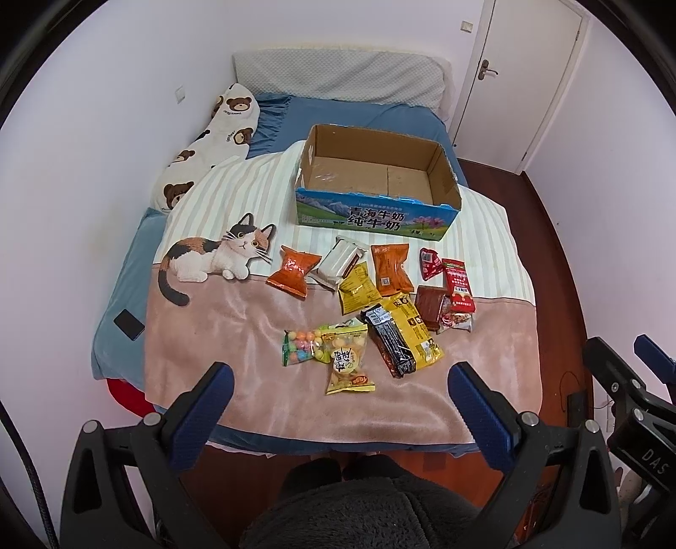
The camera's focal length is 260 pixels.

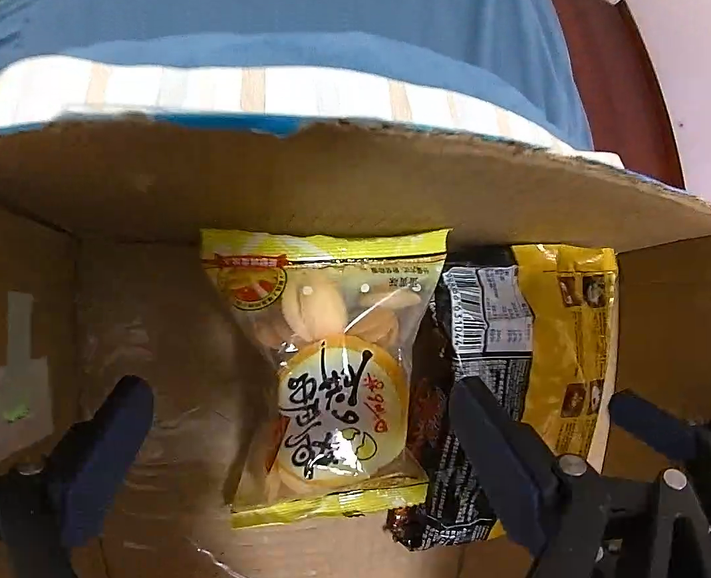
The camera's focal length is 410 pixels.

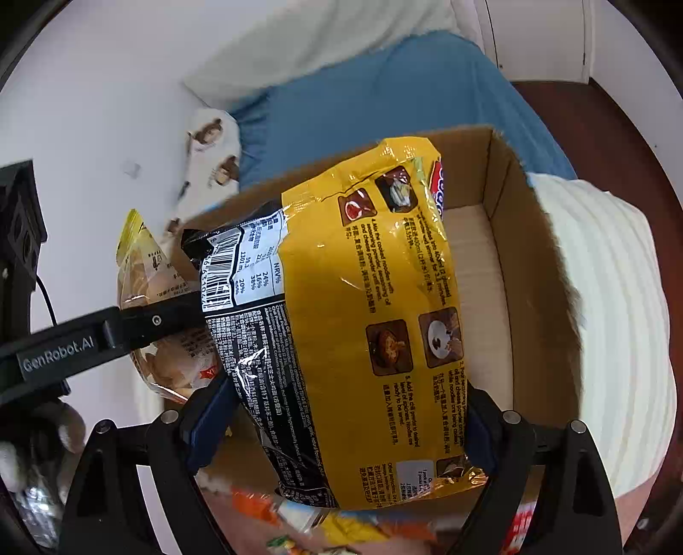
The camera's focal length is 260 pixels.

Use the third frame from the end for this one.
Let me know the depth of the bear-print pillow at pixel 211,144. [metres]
Estimated at 1.104 m.
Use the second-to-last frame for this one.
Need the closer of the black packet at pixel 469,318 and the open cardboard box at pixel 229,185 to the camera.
It looks like the open cardboard box is nearer.
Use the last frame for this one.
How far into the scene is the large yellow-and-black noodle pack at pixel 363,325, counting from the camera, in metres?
Roughly 0.075 m from the viewpoint.
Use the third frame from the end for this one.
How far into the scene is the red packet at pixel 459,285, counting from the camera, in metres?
Maybe 0.522 m.
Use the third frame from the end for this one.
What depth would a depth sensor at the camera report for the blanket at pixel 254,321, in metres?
The depth is 0.500 m.
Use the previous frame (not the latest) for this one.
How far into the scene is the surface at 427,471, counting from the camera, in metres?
Maybe 0.165 m.
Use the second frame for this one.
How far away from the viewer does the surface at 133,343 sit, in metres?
Estimated at 0.151 m.
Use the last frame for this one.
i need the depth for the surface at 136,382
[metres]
Its depth is about 0.391 m.
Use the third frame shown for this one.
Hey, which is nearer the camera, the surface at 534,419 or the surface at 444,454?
The nearer one is the surface at 444,454.
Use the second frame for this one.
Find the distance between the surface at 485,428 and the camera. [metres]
About 0.097 m.
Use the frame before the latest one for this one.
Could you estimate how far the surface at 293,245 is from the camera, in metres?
Roughly 0.136 m from the viewpoint.
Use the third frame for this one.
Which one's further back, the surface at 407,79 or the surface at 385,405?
The surface at 407,79, by depth.
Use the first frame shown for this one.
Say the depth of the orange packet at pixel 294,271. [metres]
Close to 0.505 m.
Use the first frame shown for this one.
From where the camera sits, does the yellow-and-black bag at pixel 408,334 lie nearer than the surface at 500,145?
yes
